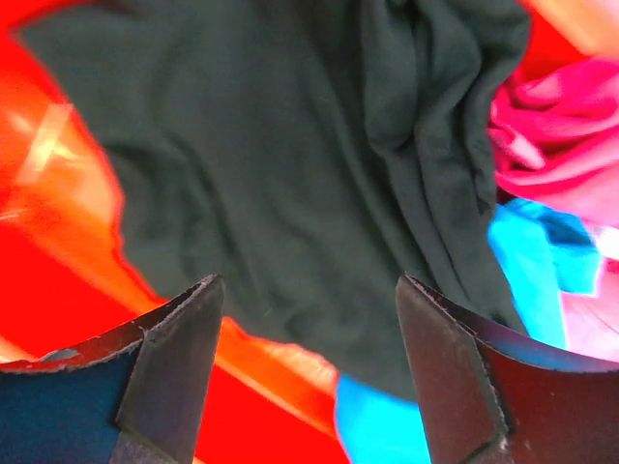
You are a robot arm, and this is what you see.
A string stretched from the spot at pixel (30, 234) to the spot at pixel (498, 384) would measure 28.5 centimeters.
The spot at pixel (157, 69) has a depth from the camera of 20.6 centimeters.
A string stretched from the spot at pixel (70, 192) to the spot at pixel (379, 208) would measure 19.9 centimeters.
Measured from the camera, the spot at pixel (498, 384) is 7.0 centimeters away.
Along the optical axis, the spot at pixel (70, 192) is offset behind the spot at pixel (379, 208) by 4.8 centimeters.
The scene depth at the spot at pixel (167, 416) is 9.4 centimeters.
The nearer to the camera, of the spot at pixel (30, 234) and the spot at pixel (210, 113), is the spot at pixel (210, 113).
